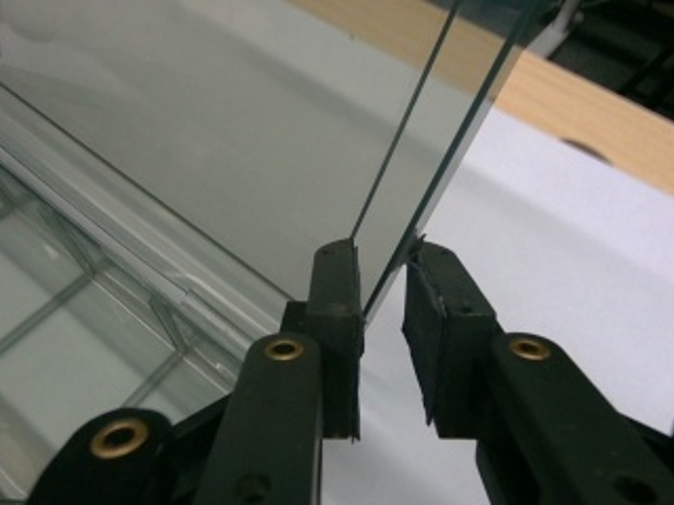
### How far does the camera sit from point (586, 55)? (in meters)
It's roughly 1.357 m from the lens.

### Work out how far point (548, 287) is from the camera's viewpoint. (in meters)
Around 0.188 m.

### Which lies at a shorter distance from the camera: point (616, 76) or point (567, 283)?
Point (567, 283) is closer.

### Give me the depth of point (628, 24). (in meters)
Estimated at 1.465 m.

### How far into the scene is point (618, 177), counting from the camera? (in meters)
0.221 m.

